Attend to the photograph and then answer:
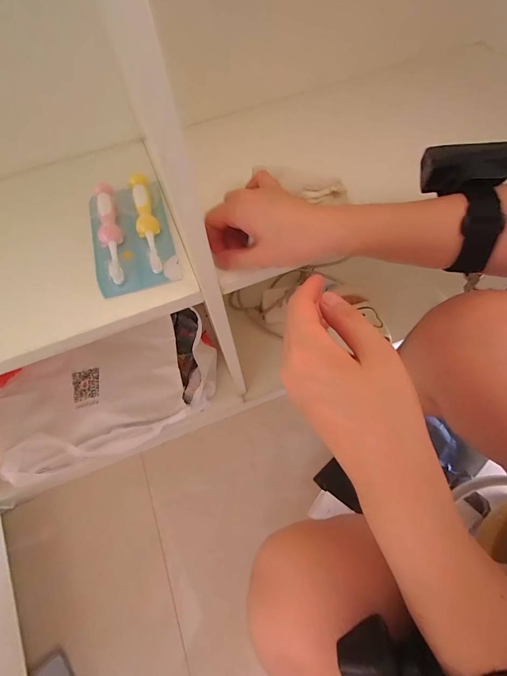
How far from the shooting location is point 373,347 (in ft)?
0.587

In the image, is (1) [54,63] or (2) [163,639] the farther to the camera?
(2) [163,639]

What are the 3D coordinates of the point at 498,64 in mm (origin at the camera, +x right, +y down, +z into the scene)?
(393, -439, 500)

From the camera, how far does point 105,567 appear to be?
66.5cm

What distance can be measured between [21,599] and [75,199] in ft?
2.311

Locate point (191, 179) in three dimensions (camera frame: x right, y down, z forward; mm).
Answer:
(-90, -230, 453)

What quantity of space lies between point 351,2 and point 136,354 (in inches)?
25.08

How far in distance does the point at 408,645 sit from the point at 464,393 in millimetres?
155

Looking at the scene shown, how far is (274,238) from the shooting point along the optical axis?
0.849 ft

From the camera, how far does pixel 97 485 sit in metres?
0.763

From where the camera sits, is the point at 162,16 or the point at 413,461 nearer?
the point at 413,461

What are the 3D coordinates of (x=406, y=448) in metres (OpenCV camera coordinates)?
(0.079, 0.057, 0.160)

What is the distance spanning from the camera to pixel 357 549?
0.212 meters

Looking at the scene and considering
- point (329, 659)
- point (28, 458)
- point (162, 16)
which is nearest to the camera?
point (329, 659)

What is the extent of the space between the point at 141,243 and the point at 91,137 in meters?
0.198

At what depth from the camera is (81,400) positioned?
569 mm

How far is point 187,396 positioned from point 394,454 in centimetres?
48.7

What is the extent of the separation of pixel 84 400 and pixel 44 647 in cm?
43.3

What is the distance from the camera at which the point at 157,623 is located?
0.626 meters

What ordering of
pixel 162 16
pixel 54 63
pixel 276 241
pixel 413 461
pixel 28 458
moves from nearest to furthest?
pixel 413 461
pixel 276 241
pixel 54 63
pixel 162 16
pixel 28 458

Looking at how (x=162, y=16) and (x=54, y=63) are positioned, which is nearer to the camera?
(x=54, y=63)

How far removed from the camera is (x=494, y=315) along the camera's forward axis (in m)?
0.222

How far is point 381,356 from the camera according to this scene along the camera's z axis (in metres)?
0.176
